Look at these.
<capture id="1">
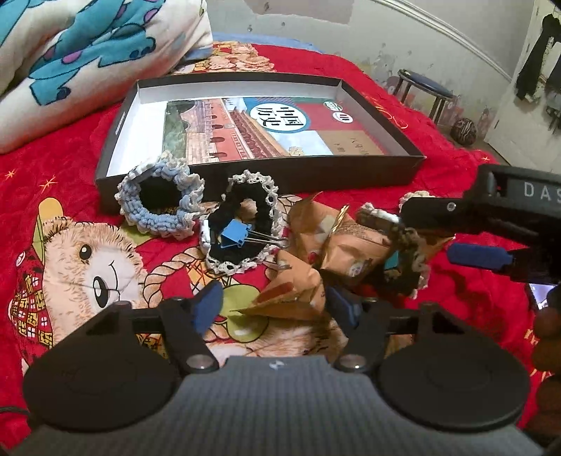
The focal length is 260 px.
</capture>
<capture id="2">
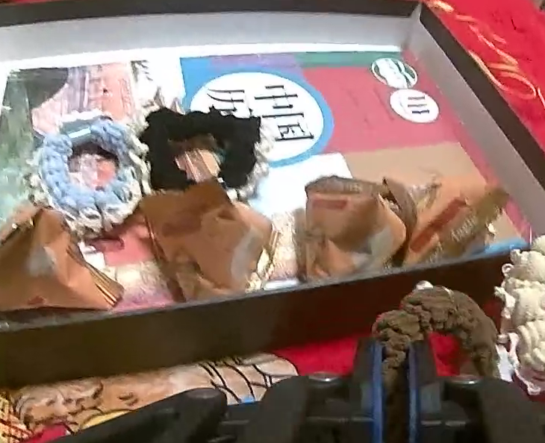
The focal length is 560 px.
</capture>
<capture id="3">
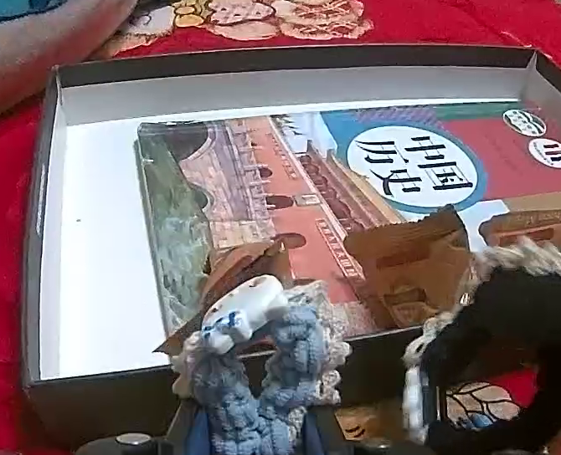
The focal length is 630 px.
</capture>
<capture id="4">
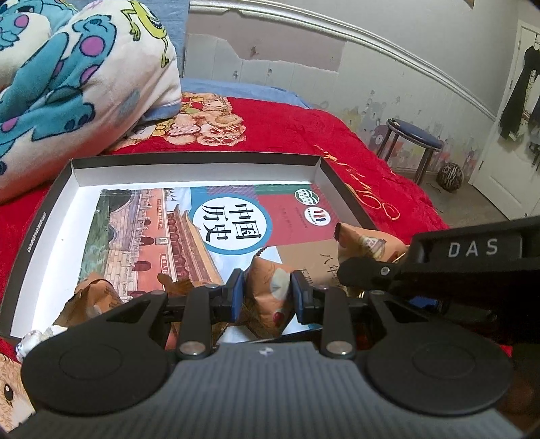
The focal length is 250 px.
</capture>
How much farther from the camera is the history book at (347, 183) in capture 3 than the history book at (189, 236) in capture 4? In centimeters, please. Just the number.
9.7
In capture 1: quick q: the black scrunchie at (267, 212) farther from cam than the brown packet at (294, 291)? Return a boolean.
true
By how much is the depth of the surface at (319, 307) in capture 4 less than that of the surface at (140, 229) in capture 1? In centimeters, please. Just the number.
8.3
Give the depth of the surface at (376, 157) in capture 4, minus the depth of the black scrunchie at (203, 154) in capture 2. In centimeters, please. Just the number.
26.4
